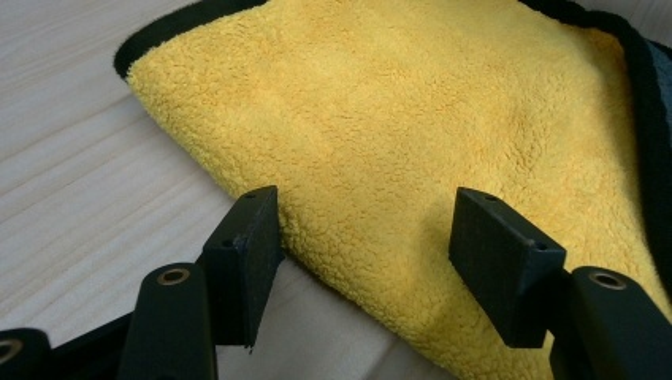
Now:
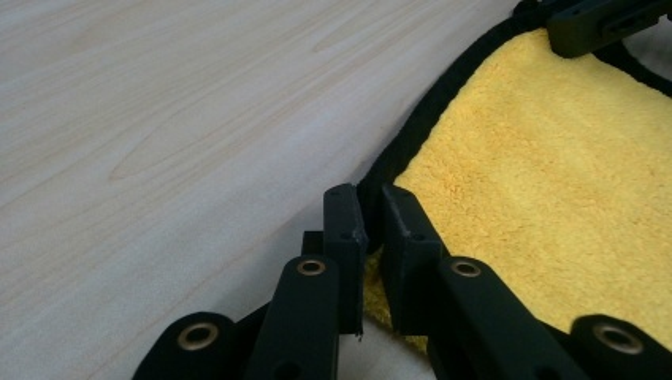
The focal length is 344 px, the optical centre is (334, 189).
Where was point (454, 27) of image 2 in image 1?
out of view
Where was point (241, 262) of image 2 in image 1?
[80, 126]
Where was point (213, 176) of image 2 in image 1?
[72, 72]
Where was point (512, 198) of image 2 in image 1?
[321, 71]
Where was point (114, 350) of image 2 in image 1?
out of view
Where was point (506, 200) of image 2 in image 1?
[314, 72]
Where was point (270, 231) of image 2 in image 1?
[110, 106]
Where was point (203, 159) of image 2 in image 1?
[67, 61]
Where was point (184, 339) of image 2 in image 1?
on the gripper
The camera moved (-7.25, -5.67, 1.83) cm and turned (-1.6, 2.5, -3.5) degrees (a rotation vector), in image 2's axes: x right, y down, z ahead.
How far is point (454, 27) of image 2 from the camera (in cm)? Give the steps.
Match in image 1: out of view, so can't triangulate
Estimated depth ~ 18.4 cm
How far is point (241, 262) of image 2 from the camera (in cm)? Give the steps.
Match in image 1: (80, 126)
Lens distortion: small
Without the rotation = (80, 126) rotated by (1.6, -2.5, 3.5) degrees = (59, 97)
Shift in x = 59 - 241 = -182 px
Pixels from centre = 59 - 334 = -275 px
Depth = (focal length * move right - pixels from centre * move ahead) / shift = (344 * (-7.25) - (-275) * 1.83) / (-182) = (-2494 - (-503.25)) / (-182) = -1990.75 / (-182) = 10.9 cm
